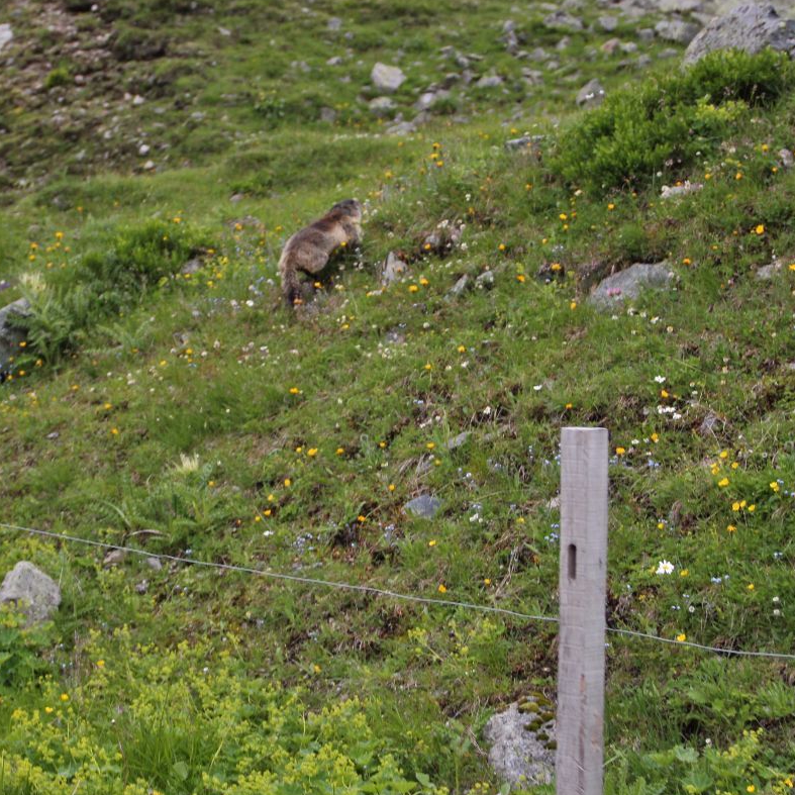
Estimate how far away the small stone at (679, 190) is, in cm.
751.8
